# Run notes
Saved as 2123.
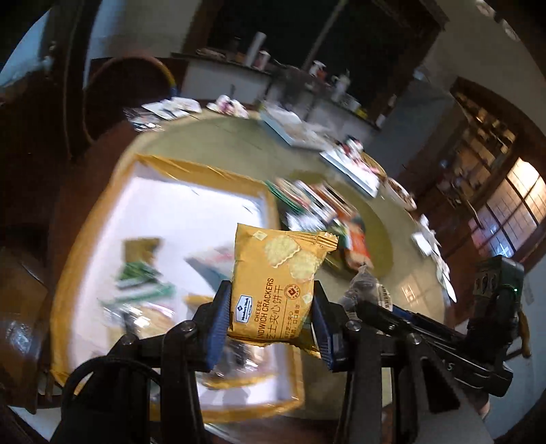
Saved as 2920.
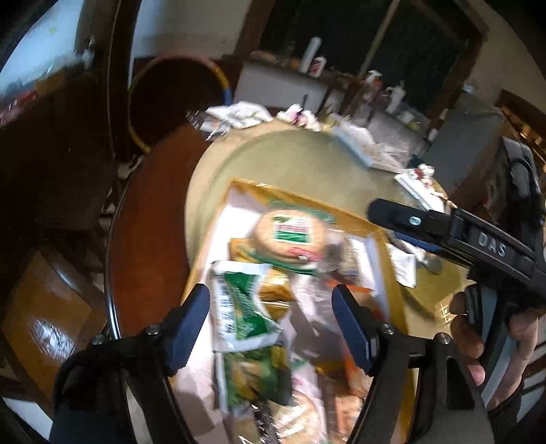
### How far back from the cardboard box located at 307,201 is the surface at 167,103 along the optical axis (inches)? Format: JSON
{"estimate_in": 35.1}

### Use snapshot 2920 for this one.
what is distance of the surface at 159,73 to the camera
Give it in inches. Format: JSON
{"estimate_in": 38.4}

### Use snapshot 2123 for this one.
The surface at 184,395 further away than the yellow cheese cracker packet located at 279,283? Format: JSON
{"estimate": false}

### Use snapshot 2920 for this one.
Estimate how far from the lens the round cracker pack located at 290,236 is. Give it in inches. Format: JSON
{"estimate_in": 7.9}

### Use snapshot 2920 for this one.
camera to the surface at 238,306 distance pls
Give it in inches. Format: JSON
{"estimate_in": 6.1}

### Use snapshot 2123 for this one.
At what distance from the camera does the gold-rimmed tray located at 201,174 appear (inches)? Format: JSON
{"estimate_in": 12.1}

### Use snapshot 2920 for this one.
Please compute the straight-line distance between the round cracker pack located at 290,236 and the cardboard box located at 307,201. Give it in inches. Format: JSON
{"estimate_in": 3.3}

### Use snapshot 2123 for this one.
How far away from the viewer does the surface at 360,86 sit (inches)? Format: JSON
{"estimate_in": 56.5}

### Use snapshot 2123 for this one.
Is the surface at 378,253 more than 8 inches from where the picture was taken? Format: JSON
{"estimate": true}

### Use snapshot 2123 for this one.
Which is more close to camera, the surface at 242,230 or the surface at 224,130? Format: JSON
{"estimate": "surface at 242,230"}

